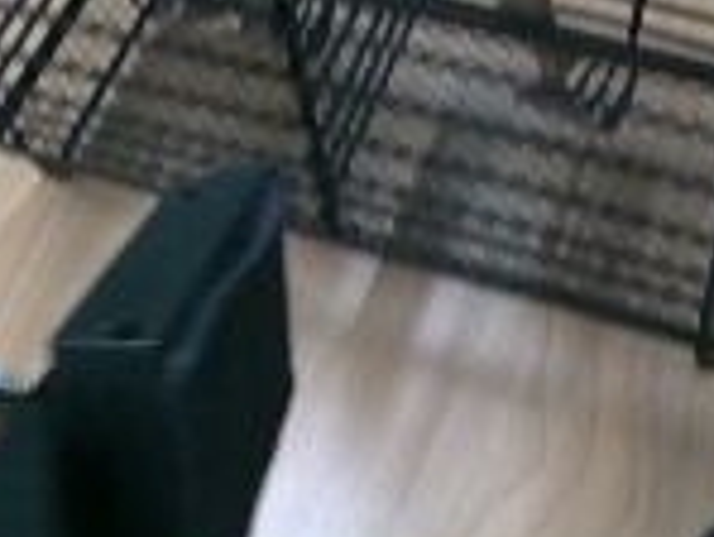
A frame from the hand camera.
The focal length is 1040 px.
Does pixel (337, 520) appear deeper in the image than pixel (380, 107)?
no

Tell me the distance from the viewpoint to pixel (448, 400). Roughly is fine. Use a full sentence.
Pixel (448, 400) lies at roughly 267 millimetres from the camera.

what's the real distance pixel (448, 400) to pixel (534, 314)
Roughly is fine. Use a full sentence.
As the crow flies, pixel (448, 400) to pixel (534, 314) is 33 millimetres.

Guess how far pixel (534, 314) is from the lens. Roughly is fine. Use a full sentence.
The range from the camera to pixel (534, 314) is 276 millimetres.

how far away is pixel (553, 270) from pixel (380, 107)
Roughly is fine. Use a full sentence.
Taking depth into account, pixel (380, 107) and pixel (553, 270) are 72 millimetres apart.

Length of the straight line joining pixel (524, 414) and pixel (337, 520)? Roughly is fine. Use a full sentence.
The estimated distance from pixel (337, 520) to pixel (524, 414) is 53 millimetres.

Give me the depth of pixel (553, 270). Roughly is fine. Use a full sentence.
The camera sees pixel (553, 270) at a depth of 278 millimetres.

